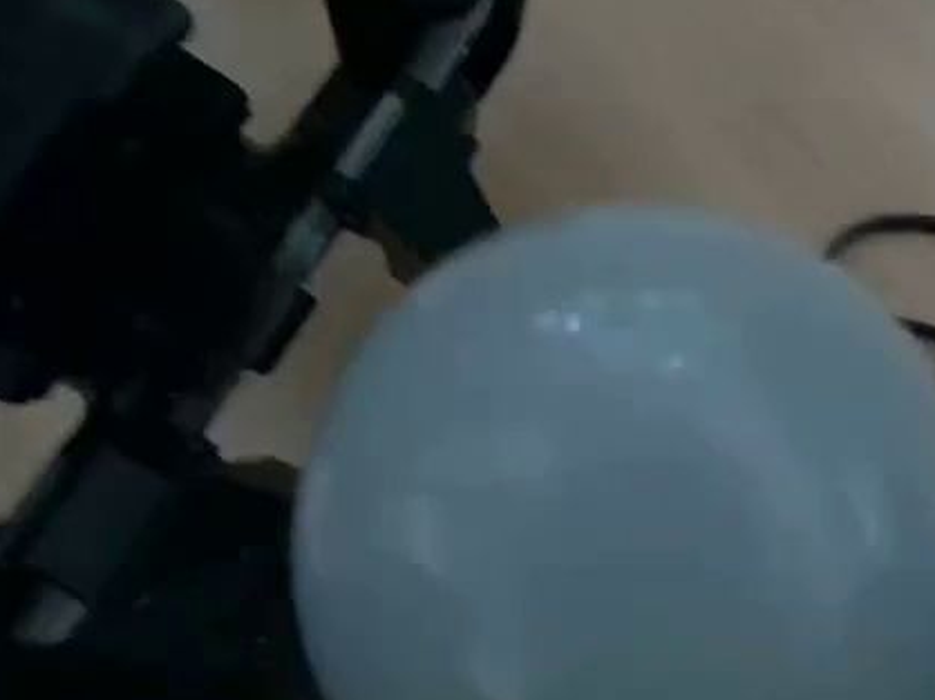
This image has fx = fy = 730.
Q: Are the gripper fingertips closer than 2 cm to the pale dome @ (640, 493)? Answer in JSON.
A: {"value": false}
